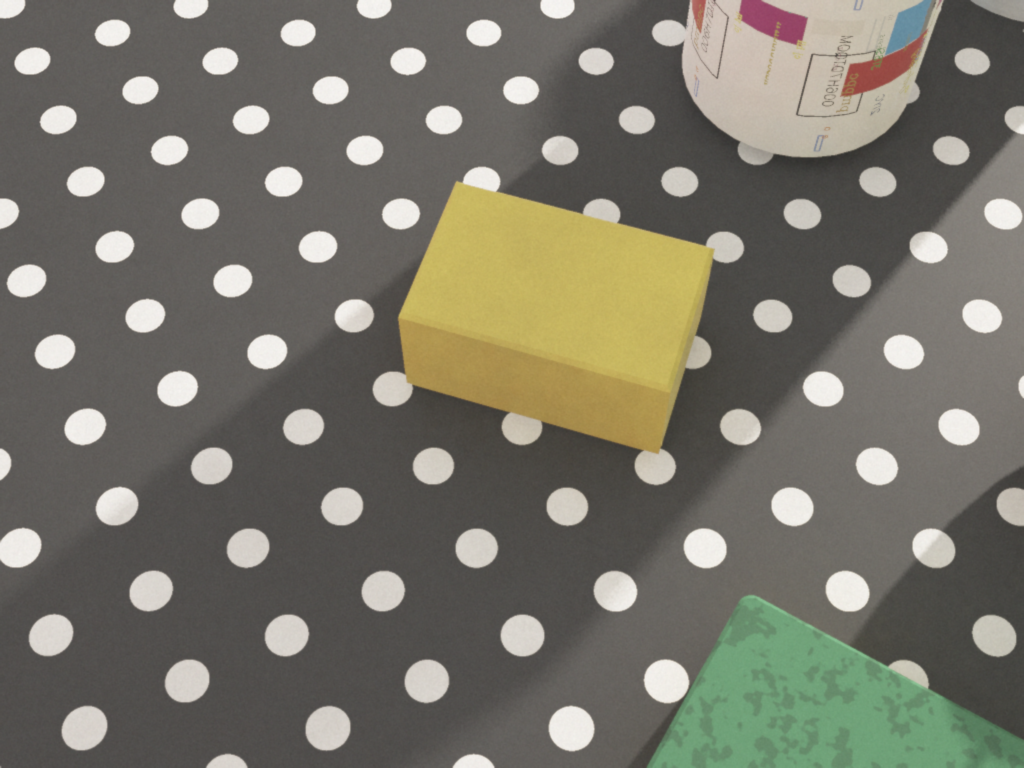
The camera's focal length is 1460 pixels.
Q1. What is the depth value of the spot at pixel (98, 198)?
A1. About 15.9 inches.

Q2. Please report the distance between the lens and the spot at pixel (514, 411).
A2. About 14.5 inches.

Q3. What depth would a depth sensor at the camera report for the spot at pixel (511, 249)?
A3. About 13.9 inches.

